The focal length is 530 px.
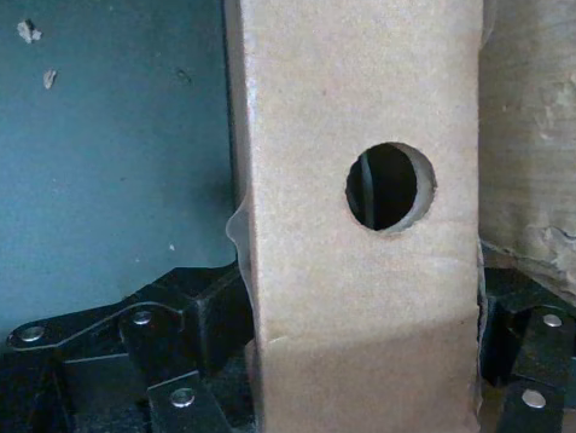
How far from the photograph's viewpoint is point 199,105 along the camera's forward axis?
0.858 ft

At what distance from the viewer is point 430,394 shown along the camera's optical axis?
0.12m

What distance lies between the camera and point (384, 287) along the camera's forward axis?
0.391 feet

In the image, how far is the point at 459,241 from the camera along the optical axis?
120 mm

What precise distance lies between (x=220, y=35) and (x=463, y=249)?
0.18m

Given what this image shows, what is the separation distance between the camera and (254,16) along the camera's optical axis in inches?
4.33

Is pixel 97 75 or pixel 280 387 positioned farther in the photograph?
pixel 97 75

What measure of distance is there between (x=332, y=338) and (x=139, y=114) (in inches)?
6.97

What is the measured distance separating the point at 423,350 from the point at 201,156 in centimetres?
17.3

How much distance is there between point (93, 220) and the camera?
10.23 inches

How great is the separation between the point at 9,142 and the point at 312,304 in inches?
7.60

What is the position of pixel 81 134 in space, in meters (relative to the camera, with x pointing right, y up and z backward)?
(-0.096, 0.038, -0.253)

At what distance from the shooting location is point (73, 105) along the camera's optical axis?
250mm

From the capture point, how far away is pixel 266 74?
0.366 ft

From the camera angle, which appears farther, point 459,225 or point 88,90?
point 88,90

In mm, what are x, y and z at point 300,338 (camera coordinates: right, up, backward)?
(3, -27, -118)
